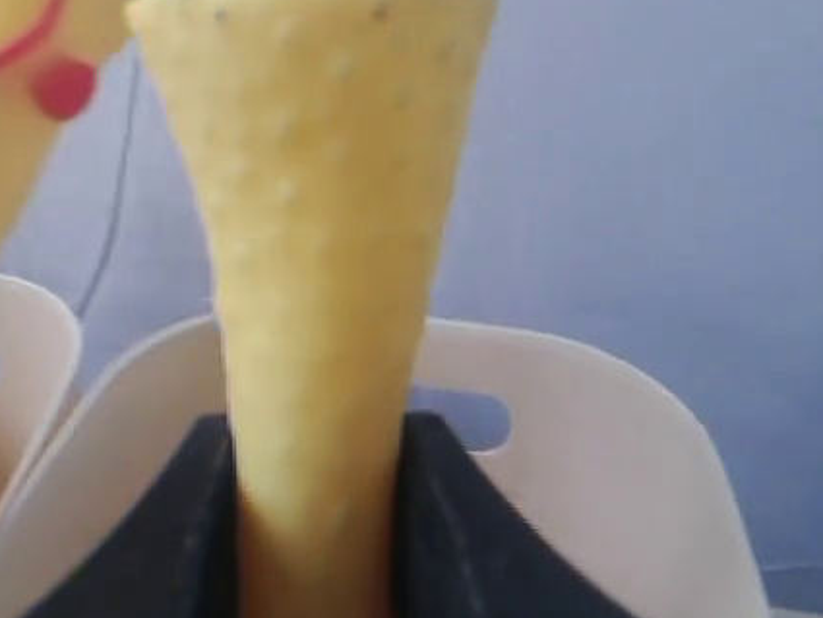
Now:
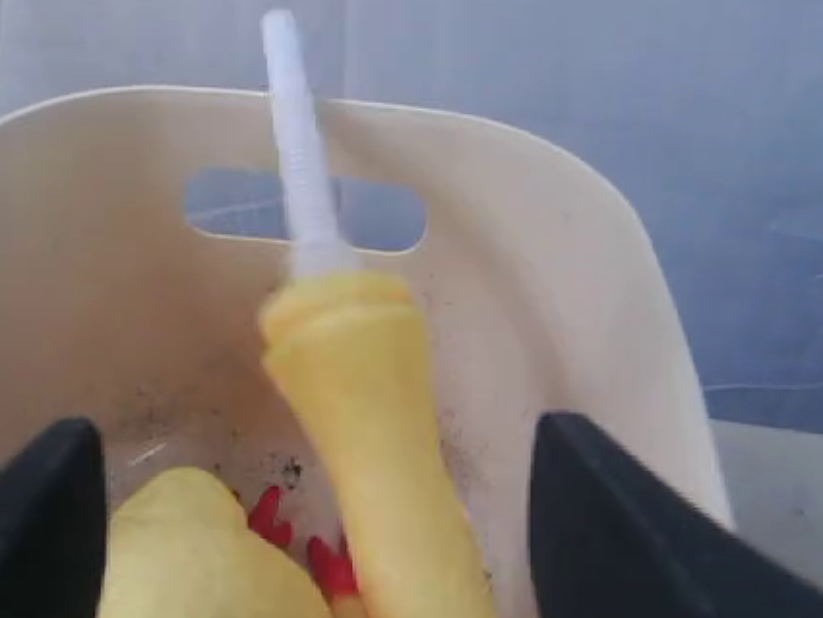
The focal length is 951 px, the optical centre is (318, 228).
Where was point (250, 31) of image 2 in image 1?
hidden
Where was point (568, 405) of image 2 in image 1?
[649, 609]
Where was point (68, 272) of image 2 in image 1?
hidden
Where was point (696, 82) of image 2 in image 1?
[750, 280]
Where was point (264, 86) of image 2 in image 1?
hidden
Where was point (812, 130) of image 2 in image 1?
out of view
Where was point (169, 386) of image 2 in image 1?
hidden
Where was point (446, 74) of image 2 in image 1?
[516, 269]
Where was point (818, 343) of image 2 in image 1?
out of view
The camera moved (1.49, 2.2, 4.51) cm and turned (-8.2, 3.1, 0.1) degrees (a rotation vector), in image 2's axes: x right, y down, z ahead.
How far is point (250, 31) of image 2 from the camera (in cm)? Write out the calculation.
In image 1: hidden, so can't triangulate
Depth by eye ≈ 44.7 cm
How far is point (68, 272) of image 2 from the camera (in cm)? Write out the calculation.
In image 1: hidden, so can't triangulate
Depth by eye ≈ 28.4 cm
